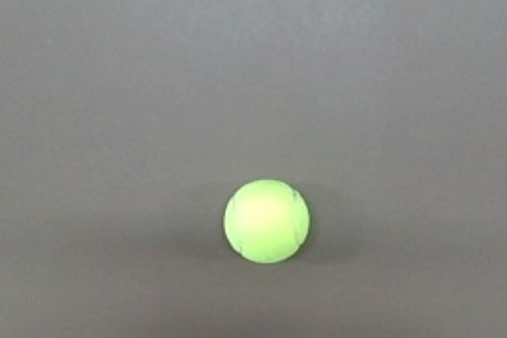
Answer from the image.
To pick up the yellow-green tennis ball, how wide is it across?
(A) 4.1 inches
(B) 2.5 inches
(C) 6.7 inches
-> B
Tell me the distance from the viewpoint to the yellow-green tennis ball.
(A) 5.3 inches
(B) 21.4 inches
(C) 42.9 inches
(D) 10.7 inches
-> B
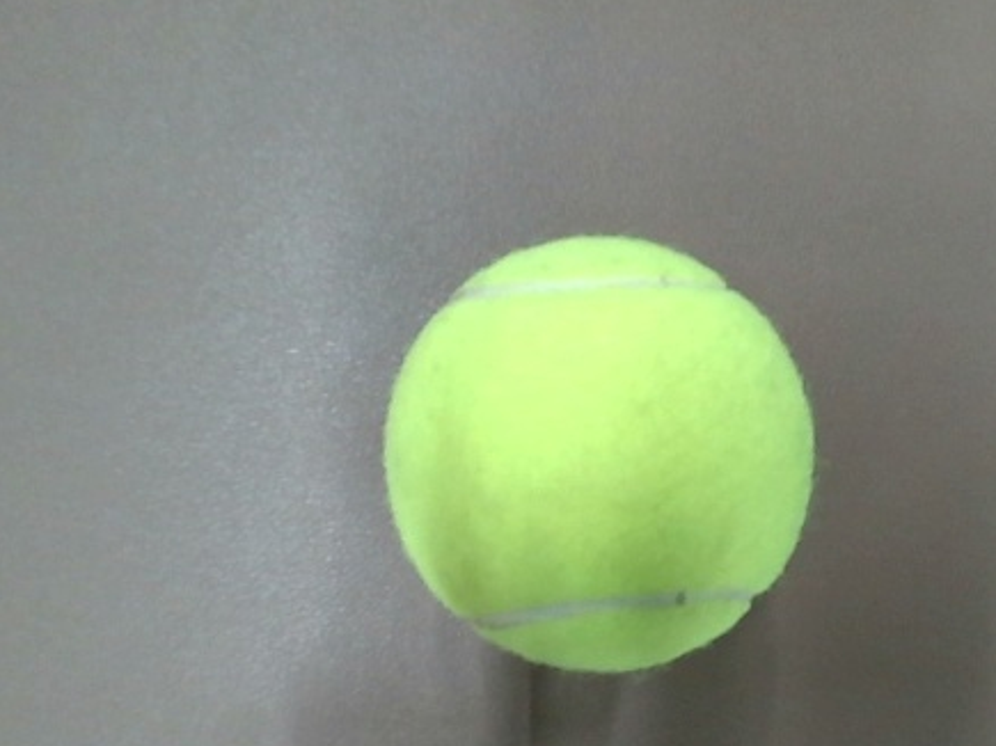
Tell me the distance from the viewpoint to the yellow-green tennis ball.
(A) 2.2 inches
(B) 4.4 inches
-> B
